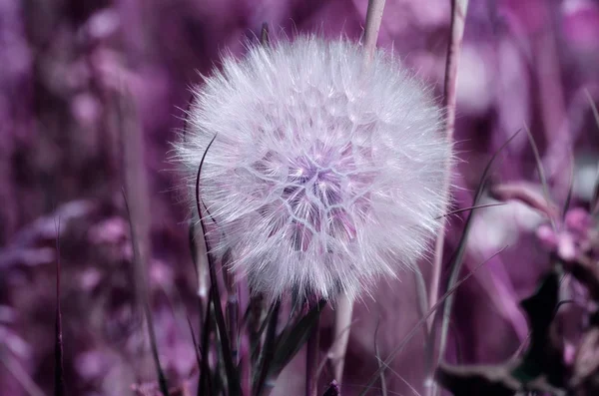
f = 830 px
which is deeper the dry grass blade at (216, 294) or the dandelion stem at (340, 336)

The dandelion stem.

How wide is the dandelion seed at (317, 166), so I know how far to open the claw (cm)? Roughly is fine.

Around 7 centimetres.

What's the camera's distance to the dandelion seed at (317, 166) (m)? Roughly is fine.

Around 0.20 metres.

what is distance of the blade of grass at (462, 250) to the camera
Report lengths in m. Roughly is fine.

Around 0.21 metres.

